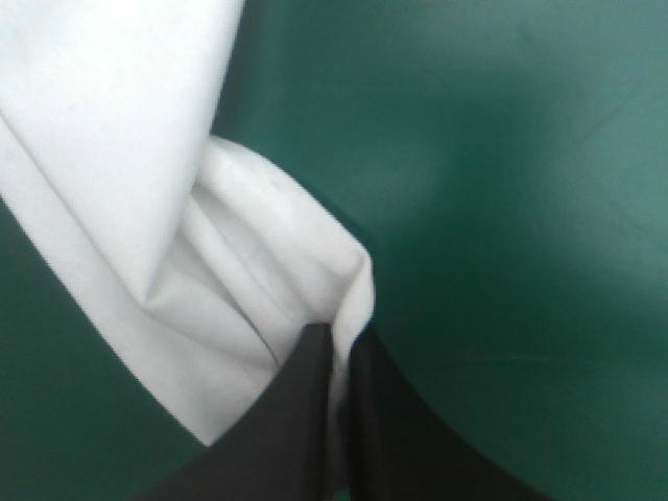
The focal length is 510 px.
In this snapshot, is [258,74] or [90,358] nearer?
[258,74]

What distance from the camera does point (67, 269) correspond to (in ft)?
0.414

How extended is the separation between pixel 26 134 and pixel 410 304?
0.094 meters

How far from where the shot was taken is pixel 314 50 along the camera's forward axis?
10.7 centimetres

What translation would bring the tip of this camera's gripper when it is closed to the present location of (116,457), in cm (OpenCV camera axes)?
(-6.1, 3.2, 2.2)

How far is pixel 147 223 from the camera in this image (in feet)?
0.379

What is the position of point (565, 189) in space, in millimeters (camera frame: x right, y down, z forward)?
(45, -7, 101)

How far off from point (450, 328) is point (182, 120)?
0.240ft

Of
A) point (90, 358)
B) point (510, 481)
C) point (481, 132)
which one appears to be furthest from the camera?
point (90, 358)

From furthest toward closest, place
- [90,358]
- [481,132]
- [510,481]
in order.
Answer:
[90,358] → [481,132] → [510,481]

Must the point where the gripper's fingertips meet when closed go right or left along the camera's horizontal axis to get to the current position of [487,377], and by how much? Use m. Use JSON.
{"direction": "right", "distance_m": 0.033}

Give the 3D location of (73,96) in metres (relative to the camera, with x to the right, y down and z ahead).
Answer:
(-0.057, -0.028, 0.114)

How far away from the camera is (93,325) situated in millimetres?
135

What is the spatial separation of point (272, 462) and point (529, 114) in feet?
0.251

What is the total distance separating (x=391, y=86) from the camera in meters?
0.105

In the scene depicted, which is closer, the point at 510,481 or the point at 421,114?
the point at 510,481

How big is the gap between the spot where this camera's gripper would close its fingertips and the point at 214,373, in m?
0.030

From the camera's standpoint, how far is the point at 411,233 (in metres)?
0.111

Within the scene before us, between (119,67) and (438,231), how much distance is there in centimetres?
7.6

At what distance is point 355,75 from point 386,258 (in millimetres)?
39

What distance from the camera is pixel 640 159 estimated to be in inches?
3.80

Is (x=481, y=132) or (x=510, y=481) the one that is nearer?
(x=510, y=481)

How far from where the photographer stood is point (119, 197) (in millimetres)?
116

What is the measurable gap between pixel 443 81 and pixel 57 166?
8.6 cm

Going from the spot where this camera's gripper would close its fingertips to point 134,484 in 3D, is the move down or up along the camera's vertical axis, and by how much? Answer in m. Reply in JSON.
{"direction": "down", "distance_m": 0.040}

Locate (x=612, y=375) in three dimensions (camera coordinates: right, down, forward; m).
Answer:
(0.058, 0.031, 0.108)

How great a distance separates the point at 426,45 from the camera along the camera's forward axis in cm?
10.1
